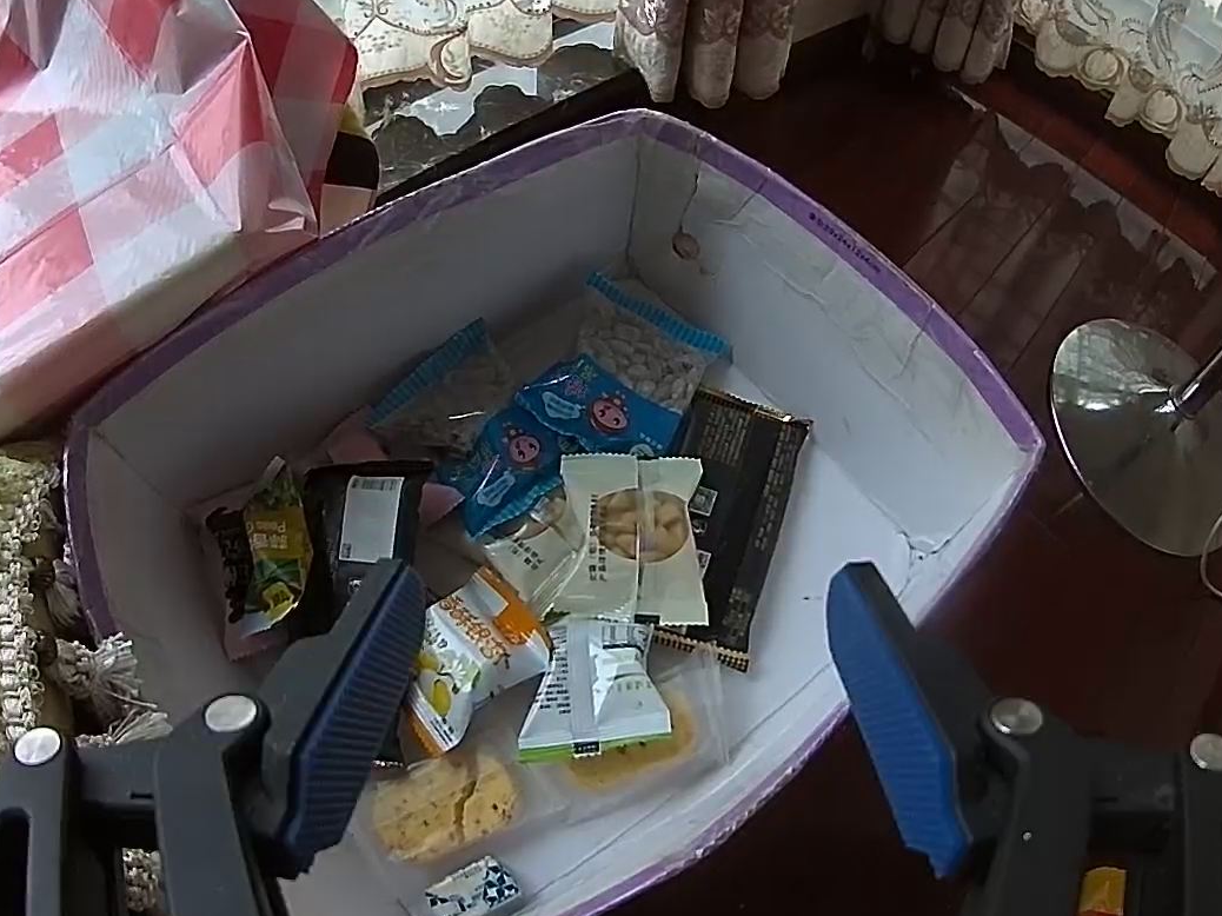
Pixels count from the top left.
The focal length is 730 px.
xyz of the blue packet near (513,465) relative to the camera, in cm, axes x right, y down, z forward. (-5.0, 3.7, 31.8)
